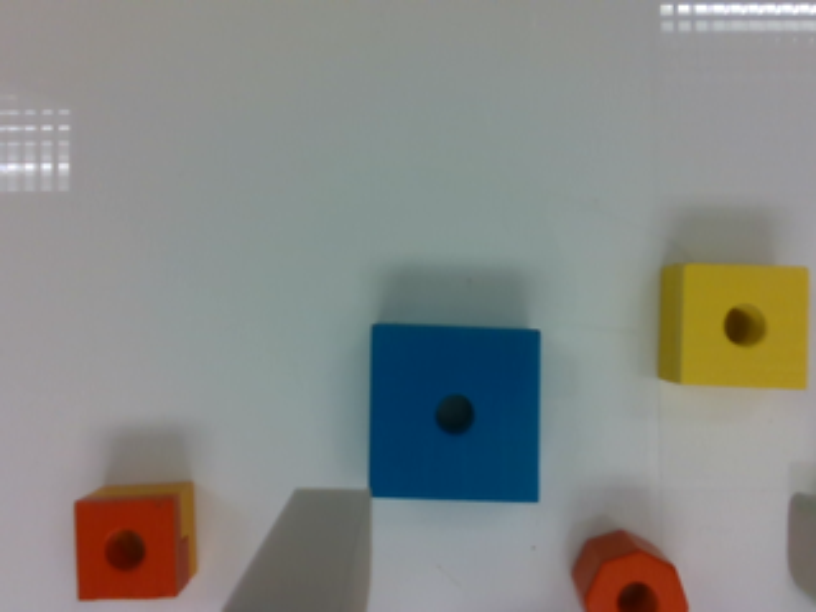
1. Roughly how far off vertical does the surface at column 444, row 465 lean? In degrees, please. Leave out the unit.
89
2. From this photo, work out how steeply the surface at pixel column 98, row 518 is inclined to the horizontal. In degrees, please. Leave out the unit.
1
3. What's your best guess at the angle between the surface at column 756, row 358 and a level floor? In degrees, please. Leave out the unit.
2
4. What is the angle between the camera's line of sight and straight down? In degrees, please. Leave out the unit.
0
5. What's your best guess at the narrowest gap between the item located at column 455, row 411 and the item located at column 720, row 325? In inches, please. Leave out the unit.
2.1
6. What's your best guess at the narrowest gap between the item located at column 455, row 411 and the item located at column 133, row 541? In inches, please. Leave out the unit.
3.1
